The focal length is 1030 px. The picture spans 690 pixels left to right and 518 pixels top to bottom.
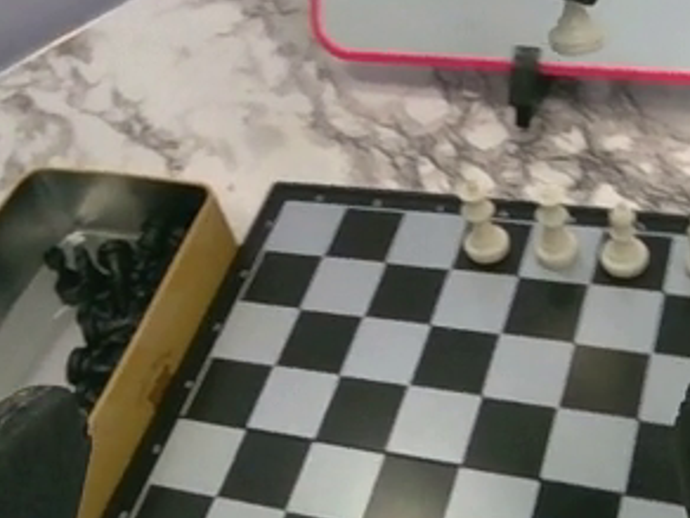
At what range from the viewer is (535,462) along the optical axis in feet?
1.275

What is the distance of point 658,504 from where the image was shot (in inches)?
14.38

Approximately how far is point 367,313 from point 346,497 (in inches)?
3.56

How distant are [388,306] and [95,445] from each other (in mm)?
137

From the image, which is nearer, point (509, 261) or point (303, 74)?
point (509, 261)

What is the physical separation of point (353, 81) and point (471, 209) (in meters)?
0.182

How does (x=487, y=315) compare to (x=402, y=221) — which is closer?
(x=487, y=315)

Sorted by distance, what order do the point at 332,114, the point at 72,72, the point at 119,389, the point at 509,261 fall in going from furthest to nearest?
the point at 72,72
the point at 332,114
the point at 509,261
the point at 119,389

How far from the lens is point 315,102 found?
594 millimetres

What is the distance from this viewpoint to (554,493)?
1.243 feet

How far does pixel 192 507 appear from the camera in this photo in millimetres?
416

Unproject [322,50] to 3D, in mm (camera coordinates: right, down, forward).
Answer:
(-12, -125, 624)

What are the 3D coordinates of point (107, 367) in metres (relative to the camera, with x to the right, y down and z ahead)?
(-0.108, 0.050, 0.480)

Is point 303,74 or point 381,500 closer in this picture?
point 381,500

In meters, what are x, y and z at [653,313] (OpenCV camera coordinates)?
(0.129, 0.023, 0.419)

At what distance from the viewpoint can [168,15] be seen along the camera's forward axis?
693 millimetres

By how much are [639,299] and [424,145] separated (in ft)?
0.542

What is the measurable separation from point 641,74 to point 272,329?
0.220 metres

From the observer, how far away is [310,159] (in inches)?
22.11

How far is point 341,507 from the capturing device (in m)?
0.398

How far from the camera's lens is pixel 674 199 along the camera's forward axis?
0.478 metres

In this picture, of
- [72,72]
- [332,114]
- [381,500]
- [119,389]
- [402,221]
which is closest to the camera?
[381,500]

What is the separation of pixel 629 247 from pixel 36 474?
344 mm
